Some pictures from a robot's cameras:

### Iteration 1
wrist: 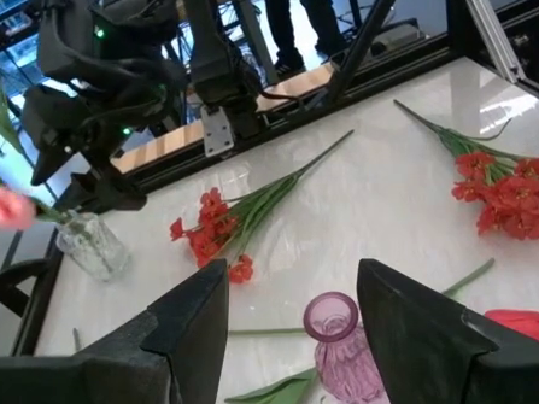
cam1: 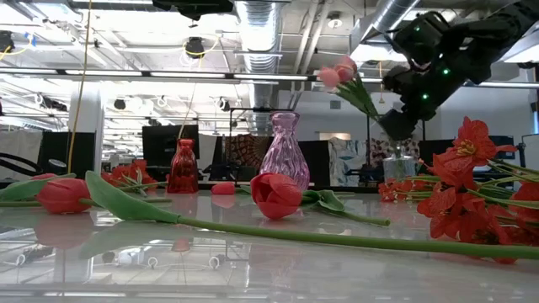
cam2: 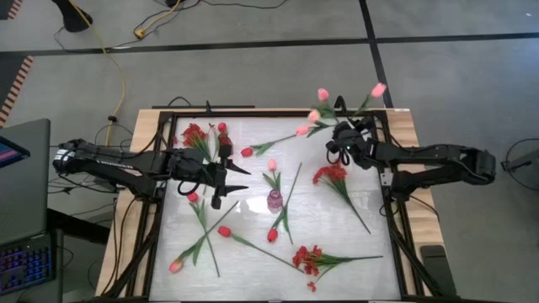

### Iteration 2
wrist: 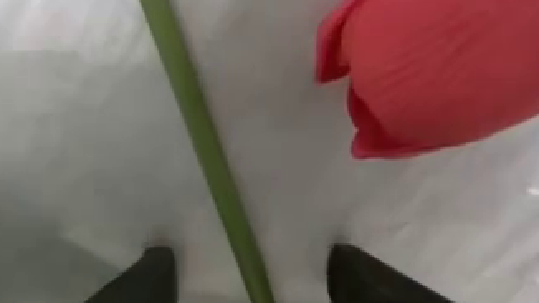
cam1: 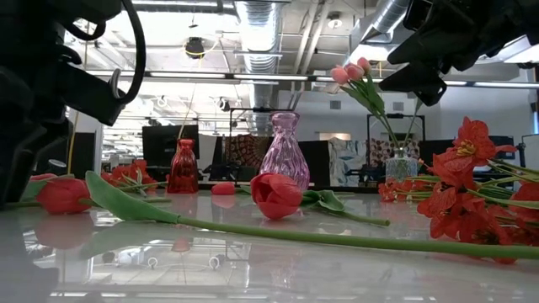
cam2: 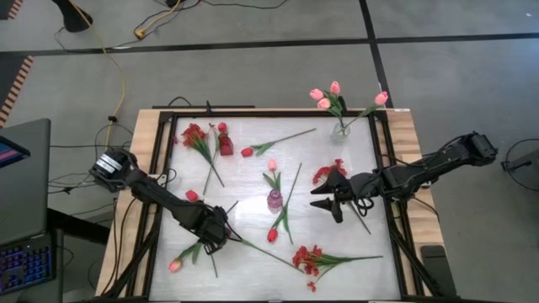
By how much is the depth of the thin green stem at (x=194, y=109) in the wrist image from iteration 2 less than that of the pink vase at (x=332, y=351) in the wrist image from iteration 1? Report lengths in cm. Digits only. 18.8
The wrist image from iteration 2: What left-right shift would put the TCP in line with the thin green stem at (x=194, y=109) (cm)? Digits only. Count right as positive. -1.2
